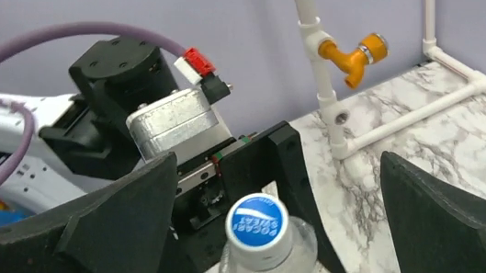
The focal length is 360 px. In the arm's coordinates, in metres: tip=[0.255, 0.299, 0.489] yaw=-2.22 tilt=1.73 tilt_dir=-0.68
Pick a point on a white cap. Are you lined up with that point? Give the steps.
White cap: pixel (258, 232)
Where the gripper would land if lowered vertically: (309, 254)
Gap right in the image ≈ -0.017 m
Gap up in the image ≈ -0.009 m (measured parallel to the ground, though from here the point appears above the landing spot)
Image right, in the arm's axes = (cos(yaw), sin(yaw)) = (cos(-2.22), sin(-2.22)) = (-0.605, -0.797)
Image up, in the arm's axes = (-sin(yaw), cos(yaw)) = (0.797, -0.605)
Move = gap right × image right + gap up × image up = -0.017 × (-0.605, -0.797) + (-0.009) × (0.797, -0.605) = (0.003, 0.019) m
Target = tip + move = (0.255, 0.299) + (0.003, 0.019) = (0.258, 0.318) m
Length of the move = √(0.003² + 0.019²) = 0.019 m
Lined up (within 0.02 m)? 0.019 < 0.02, so yes
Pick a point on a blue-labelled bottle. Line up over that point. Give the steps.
Blue-labelled bottle: pixel (268, 261)
Where the gripper would land if lowered vertically: (309, 254)
Gap right in the image ≈ -0.016 m
Gap up in the image ≈ -0.016 m
Image right, in the arm's axes = (cos(yaw), sin(yaw)) = (cos(-2.22), sin(-2.22)) = (-0.605, -0.797)
Image up, in the arm's axes = (-sin(yaw), cos(yaw)) = (0.797, -0.605)
Move = gap right × image right + gap up × image up = -0.016 × (-0.605, -0.797) + (-0.016) × (0.797, -0.605) = (-0.003, 0.022) m
Target = tip + move = (0.255, 0.299) + (-0.003, 0.022) = (0.252, 0.321) m
Length of the move = √((-0.003)² + 0.022²) = 0.022 m
Lined up before moving (within 0.02 m)? 0.022 ≥ 0.02, so no
